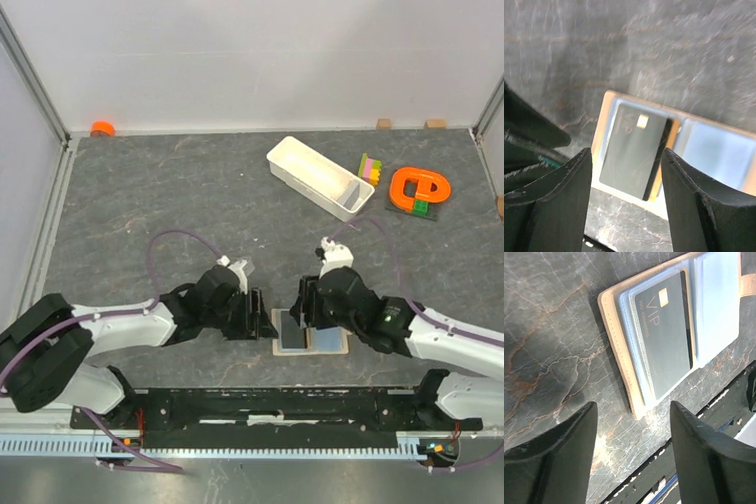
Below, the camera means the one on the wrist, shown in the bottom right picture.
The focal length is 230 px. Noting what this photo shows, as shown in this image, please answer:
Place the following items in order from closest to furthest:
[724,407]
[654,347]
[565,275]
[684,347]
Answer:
[565,275] < [654,347] < [684,347] < [724,407]

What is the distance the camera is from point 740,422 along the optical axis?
1.145 ft

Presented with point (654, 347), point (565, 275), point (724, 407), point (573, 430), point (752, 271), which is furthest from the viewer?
point (724, 407)

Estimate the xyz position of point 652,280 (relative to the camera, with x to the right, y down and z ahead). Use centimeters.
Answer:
(1.5, -6.2, 14.4)

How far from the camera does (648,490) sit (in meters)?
0.25

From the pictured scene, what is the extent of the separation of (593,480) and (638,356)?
4.36 inches

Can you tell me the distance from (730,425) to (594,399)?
0.25 m

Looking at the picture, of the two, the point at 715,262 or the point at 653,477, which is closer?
the point at 715,262

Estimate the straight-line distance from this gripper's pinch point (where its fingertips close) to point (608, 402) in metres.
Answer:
0.03

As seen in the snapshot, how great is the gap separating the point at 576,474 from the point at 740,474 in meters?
0.07

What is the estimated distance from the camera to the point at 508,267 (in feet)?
0.34

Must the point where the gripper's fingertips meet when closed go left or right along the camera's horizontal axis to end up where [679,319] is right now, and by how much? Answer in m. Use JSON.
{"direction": "right", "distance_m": 0.036}

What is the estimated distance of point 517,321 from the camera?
0.11 metres

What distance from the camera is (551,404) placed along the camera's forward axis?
140mm

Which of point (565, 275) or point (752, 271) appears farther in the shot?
point (752, 271)

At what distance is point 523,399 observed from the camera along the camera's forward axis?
0.420ft

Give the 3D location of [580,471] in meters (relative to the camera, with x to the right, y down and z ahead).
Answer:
(-0.022, 0.042, 0.101)

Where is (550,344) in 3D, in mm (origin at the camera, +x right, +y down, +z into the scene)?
(-44, -19, 128)

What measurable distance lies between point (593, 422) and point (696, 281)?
130mm

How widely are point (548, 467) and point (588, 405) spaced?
0.230ft

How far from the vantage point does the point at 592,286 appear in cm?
13.1

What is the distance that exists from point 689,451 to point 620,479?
5.46 inches

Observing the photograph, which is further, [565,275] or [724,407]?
[724,407]

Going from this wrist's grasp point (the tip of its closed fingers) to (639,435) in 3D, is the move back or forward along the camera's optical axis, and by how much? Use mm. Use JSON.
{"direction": "forward", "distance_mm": 57}

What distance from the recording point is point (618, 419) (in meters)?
0.18

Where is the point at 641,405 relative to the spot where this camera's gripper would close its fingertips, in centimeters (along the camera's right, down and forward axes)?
(0.7, 0.3, 3.3)

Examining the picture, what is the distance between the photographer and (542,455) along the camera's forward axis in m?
0.07
